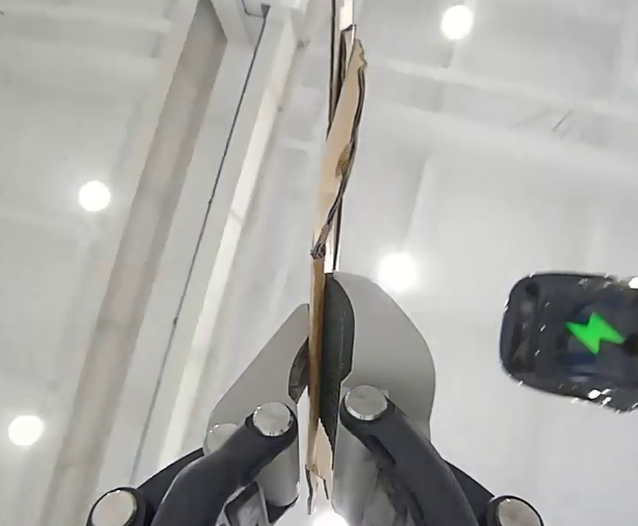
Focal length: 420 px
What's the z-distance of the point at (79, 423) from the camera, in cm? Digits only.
294.9
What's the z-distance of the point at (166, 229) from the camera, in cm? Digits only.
322.7
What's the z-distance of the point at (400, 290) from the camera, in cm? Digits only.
280.6
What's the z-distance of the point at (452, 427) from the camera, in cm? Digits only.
261.1
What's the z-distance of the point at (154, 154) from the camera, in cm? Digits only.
304.3
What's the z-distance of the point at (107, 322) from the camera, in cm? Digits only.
300.8
